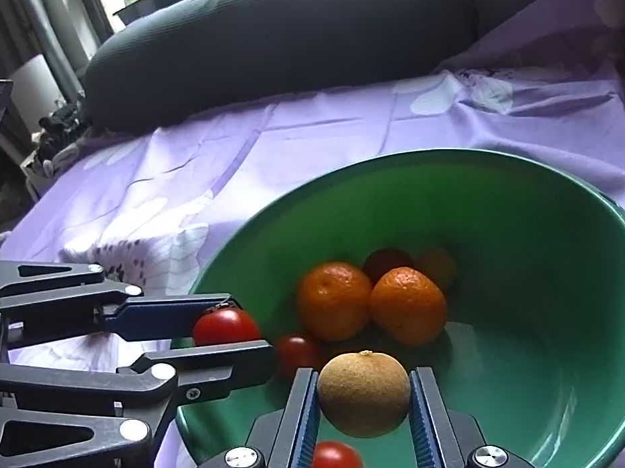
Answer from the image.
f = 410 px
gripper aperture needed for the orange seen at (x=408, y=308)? 41 mm
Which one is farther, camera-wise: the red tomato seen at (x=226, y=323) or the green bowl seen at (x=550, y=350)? The green bowl
